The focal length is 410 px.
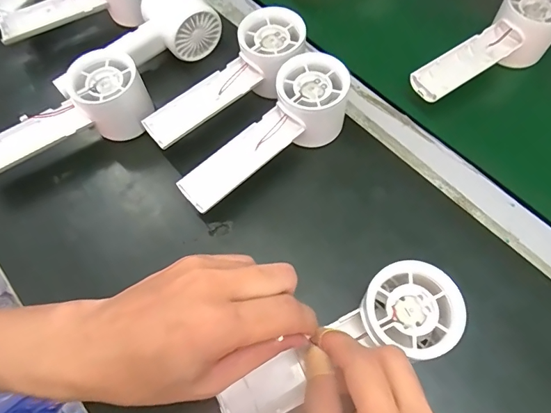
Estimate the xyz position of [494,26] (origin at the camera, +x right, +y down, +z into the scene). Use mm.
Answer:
(205, -168, 380)

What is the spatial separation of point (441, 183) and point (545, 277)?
0.103m

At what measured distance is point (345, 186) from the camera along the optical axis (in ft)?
1.110

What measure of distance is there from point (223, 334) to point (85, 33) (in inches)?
15.37

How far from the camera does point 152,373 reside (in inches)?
7.49

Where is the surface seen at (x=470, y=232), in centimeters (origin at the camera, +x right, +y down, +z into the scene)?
(15.5, 2.1, 32.3)

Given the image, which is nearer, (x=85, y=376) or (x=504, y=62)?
(x=85, y=376)

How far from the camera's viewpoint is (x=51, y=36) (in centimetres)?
42.3

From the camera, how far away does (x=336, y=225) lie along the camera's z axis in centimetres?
32.9

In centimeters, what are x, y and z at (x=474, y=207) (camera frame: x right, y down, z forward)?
(16.2, 0.1, 33.0)

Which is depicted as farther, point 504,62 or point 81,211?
point 504,62

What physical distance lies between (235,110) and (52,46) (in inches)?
8.64

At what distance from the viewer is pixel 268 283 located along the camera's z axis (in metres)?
0.212

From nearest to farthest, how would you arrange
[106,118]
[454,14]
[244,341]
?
[244,341], [106,118], [454,14]

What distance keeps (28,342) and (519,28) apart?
442mm

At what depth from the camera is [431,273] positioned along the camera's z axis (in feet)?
0.833

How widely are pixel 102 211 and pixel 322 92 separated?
20.8 cm

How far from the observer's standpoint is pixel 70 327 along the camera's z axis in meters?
0.216

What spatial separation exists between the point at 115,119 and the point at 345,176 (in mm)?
199

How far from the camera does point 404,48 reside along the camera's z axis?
0.514 meters

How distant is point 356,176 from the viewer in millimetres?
341

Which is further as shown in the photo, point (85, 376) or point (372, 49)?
point (372, 49)

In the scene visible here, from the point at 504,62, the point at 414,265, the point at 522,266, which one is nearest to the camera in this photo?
the point at 414,265
